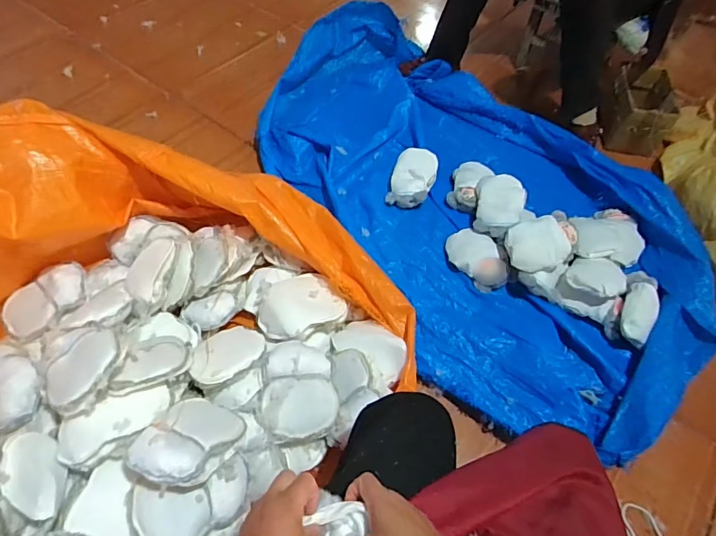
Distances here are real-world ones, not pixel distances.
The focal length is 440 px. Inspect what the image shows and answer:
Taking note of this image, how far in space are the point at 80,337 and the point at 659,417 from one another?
1.07 m

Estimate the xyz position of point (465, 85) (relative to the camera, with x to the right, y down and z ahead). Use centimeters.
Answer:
(33.0, -56.0, 134.0)

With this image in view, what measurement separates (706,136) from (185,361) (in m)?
1.29

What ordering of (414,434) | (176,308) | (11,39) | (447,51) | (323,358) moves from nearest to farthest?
(414,434) < (323,358) < (176,308) < (447,51) < (11,39)

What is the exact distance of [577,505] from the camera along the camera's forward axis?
1.844 feet

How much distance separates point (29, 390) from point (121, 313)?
0.19 meters

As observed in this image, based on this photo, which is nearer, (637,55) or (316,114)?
(637,55)

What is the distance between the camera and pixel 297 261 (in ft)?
3.36

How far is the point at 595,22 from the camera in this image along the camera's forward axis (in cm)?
112.9

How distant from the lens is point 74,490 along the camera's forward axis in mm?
741

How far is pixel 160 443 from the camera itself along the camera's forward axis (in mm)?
680

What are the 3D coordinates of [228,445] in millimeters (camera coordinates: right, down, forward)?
(-207, 285, 729)

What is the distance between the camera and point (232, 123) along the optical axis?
1376 millimetres

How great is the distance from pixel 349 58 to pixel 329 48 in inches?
3.20

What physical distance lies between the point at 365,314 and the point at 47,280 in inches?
27.05

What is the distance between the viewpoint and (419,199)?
1156mm

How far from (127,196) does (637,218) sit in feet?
4.01

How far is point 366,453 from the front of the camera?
59.2cm

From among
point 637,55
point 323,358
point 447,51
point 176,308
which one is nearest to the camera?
point 323,358

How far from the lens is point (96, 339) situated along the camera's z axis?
31.14 inches

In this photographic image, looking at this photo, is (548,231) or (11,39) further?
(11,39)

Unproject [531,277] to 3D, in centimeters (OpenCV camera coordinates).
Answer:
(40.1, 2.2, 101.3)

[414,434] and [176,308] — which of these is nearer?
[414,434]
